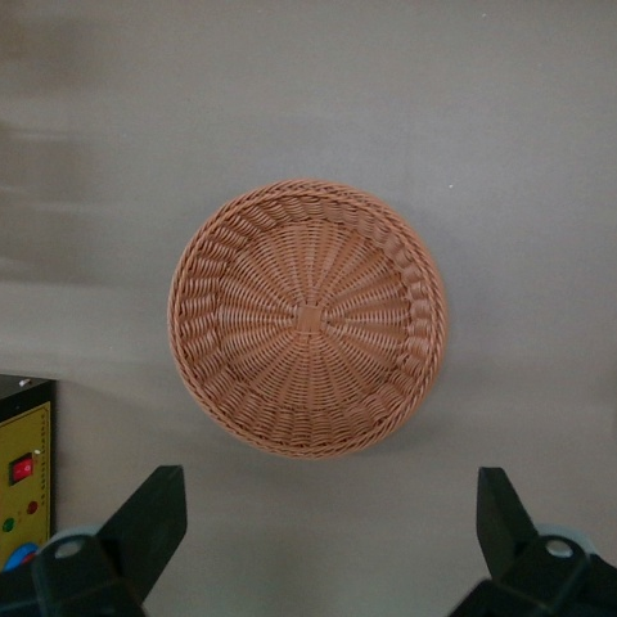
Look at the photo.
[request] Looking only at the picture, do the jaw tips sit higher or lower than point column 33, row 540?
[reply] higher
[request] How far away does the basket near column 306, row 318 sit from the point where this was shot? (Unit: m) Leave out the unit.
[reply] 0.562
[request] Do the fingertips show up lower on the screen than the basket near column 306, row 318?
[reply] yes
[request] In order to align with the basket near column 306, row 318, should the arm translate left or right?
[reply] left
